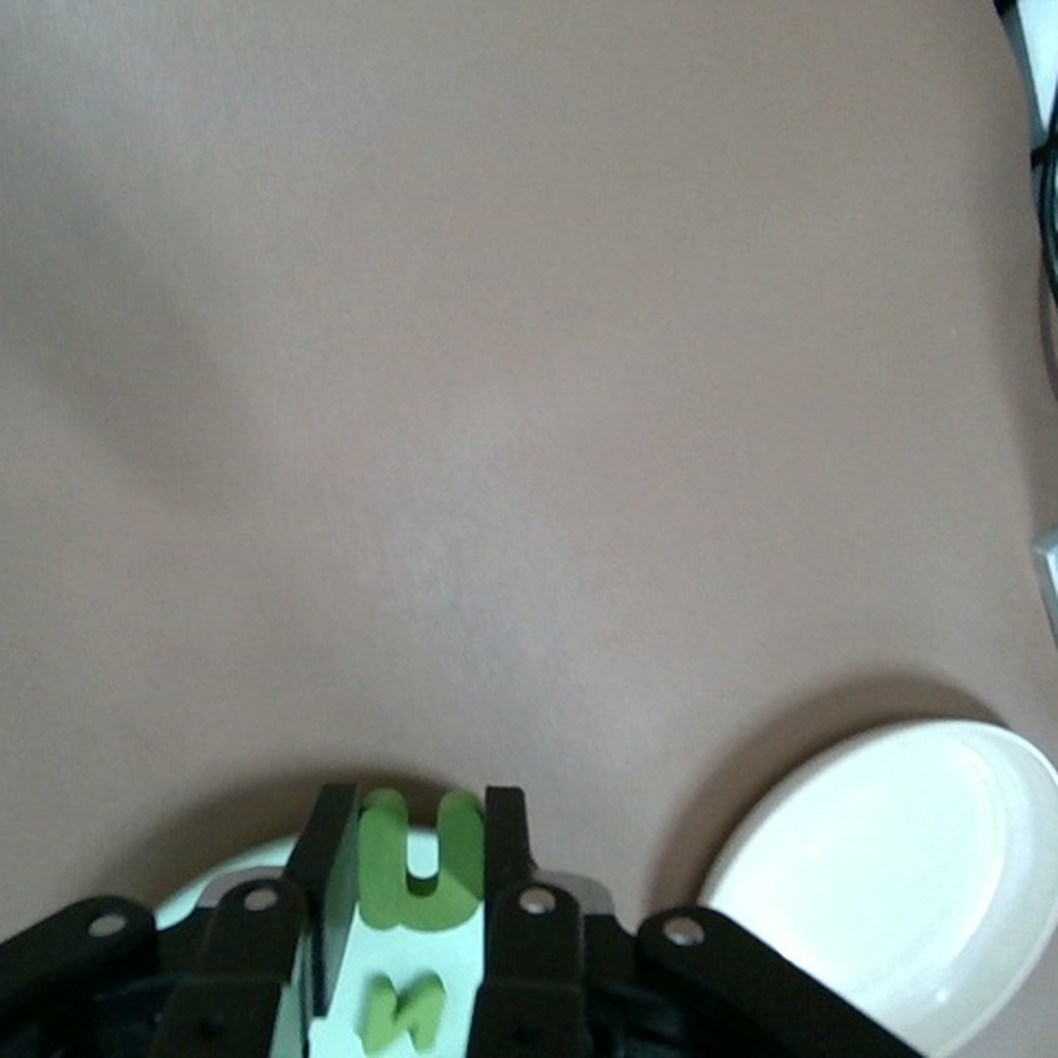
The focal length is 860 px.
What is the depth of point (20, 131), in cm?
22.7
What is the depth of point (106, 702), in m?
0.278
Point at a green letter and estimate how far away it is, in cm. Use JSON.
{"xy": [415, 1015], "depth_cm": 33.5}
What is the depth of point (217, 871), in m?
0.305
